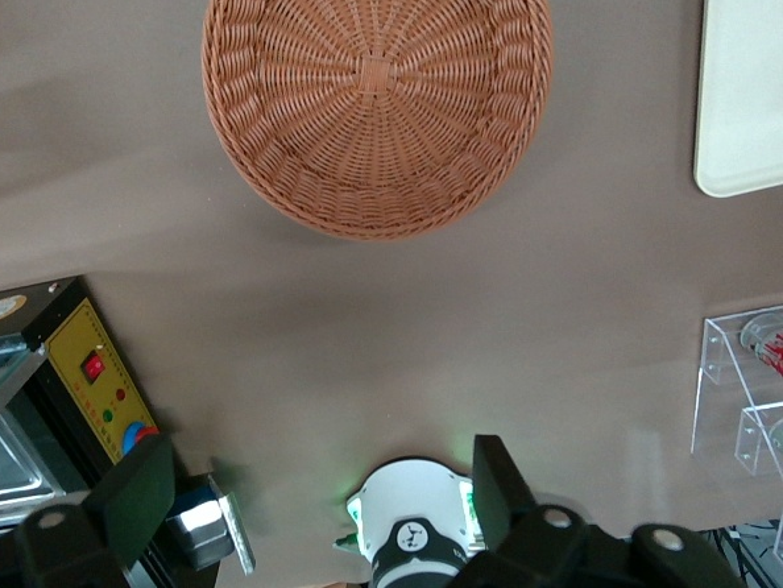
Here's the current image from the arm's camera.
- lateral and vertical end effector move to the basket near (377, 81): right: 1.0 inches, up: 7.1 inches
